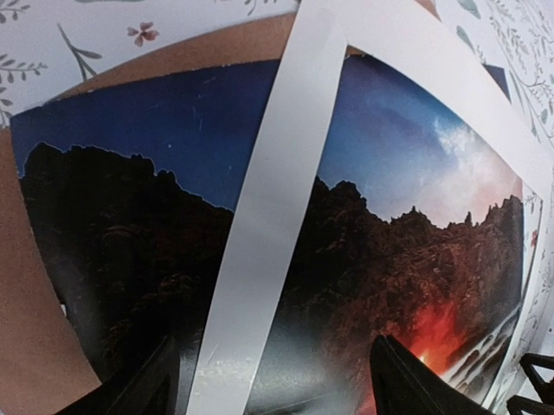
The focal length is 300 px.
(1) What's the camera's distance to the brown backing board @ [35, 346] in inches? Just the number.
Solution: 3.1
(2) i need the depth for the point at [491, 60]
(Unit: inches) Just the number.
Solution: 6.3
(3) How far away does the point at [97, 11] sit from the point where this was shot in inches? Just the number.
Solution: 3.2
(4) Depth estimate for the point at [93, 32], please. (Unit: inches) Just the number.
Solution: 3.2
